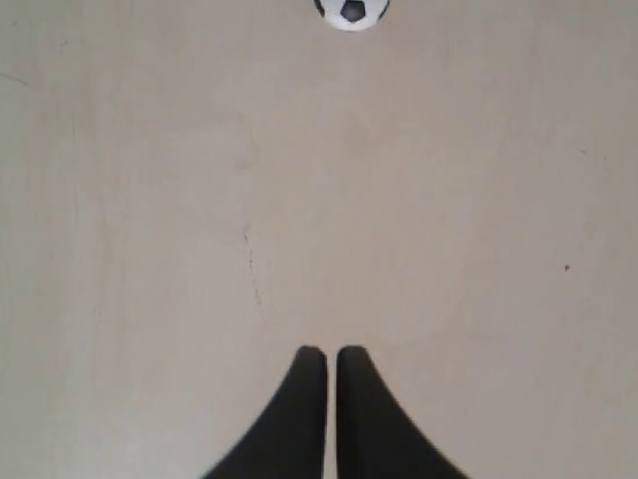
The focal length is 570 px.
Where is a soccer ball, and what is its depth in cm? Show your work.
Position in the image: (351, 5)
Edges: (316, 6), (387, 6)
Apparent span = 387 − 316 = 71 px
Real span ≈ 3.0 cm
Distance from the camera = focal length × real span / apparent span = 570 × 3.0 / 71 = 24.1 cm
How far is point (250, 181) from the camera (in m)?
0.286
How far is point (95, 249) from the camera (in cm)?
27.5
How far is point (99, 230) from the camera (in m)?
0.272
